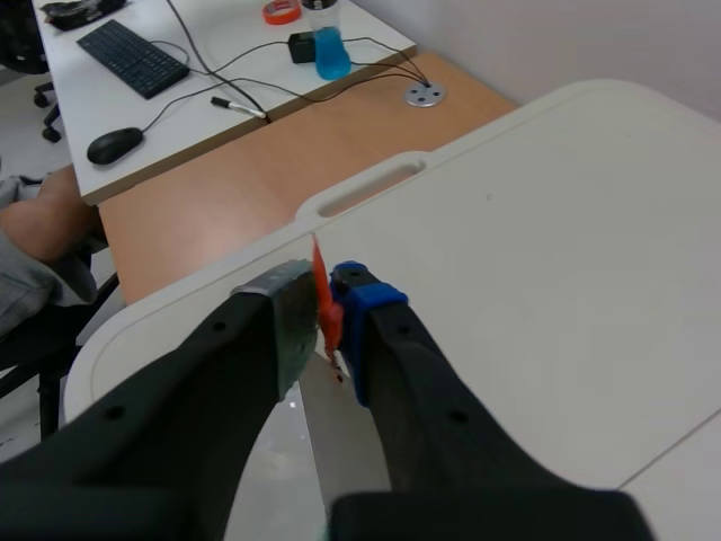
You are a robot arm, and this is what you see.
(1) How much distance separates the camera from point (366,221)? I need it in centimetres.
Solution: The camera is 35.4 cm from point (366,221).
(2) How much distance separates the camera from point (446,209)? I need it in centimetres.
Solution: The camera is 35.3 cm from point (446,209).
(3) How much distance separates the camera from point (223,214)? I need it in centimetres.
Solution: The camera is 69.6 cm from point (223,214).
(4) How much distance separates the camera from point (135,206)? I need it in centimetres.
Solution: The camera is 73.6 cm from point (135,206).
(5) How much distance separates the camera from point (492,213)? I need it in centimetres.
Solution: The camera is 34.4 cm from point (492,213).
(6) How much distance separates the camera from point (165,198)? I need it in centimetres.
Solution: The camera is 73.7 cm from point (165,198).
